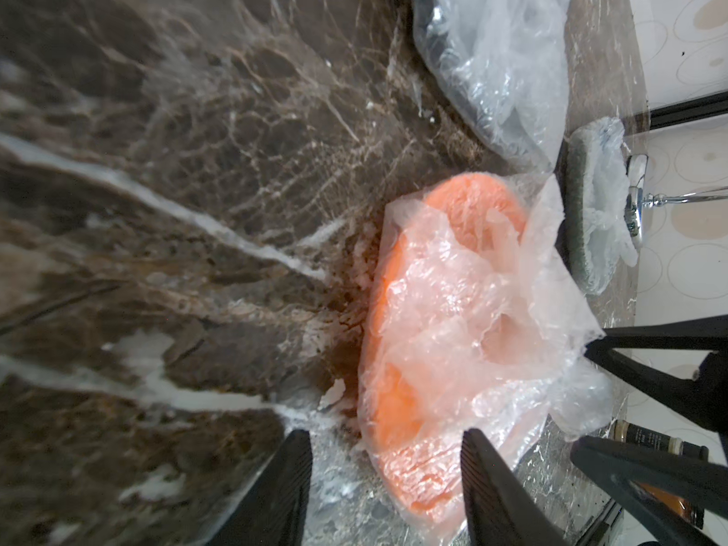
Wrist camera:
Work out how far the point at <45, 90> is from the camera's viewpoint.
Approximately 6.6 centimetres

How far would I have to move to get from the point at <242, 472> to the point at <189, 384> in a straight line?
Approximately 3.1 centimetres

I'd like to know which is nearer the camera: the point at <545, 396> or the point at <103, 392>.
The point at <103, 392>

Report the depth value at the point at <679, 132>.
Approximately 62.3 centimetres

In this picture, how far from the camera is the point at <614, 467>?
Approximately 11.8 centimetres

How far is it from the point at <45, 90> over to the point at <679, 132>?
Approximately 97.2 centimetres

